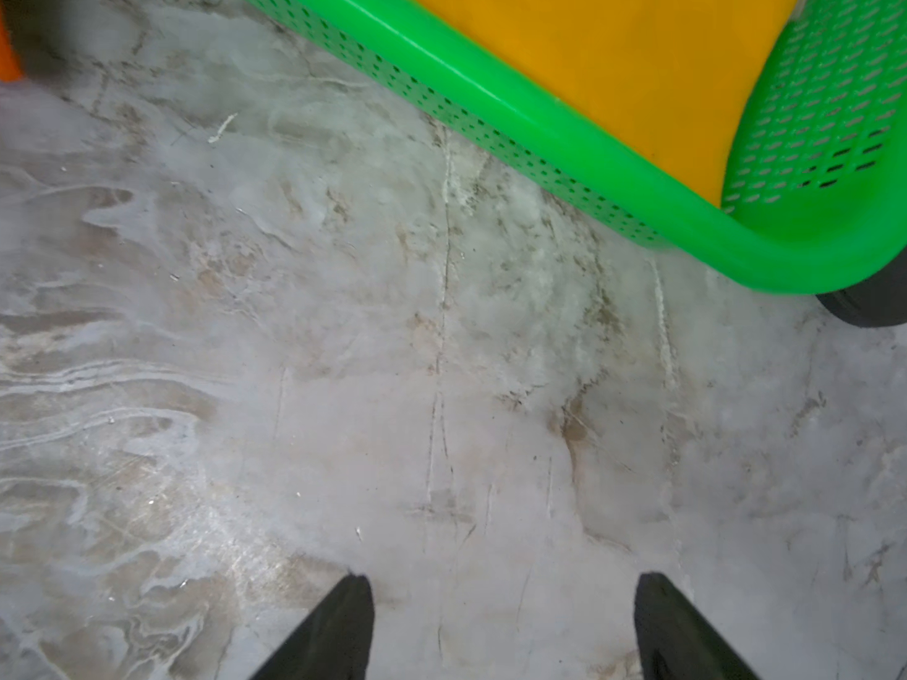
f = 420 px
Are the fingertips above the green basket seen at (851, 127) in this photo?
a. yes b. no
b.
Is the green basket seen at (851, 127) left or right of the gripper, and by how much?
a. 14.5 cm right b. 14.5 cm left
a.
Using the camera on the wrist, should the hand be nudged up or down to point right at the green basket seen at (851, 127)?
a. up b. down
a.
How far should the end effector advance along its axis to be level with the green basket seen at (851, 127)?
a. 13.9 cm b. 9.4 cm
a.
